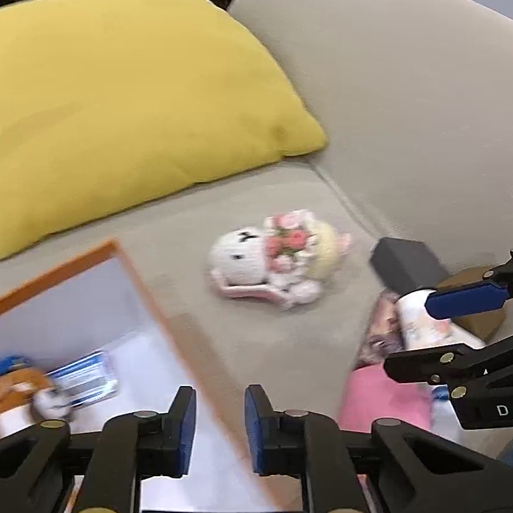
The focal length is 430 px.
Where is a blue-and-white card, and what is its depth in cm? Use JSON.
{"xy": [88, 376], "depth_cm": 33.1}
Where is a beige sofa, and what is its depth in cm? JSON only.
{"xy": [419, 104], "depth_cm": 40.3}
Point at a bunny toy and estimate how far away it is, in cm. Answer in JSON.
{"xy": [275, 260], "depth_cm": 36.1}
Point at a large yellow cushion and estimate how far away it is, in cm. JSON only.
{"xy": [113, 104], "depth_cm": 42.7}
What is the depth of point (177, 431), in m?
0.104
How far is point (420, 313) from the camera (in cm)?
33.2
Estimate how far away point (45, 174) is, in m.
0.410
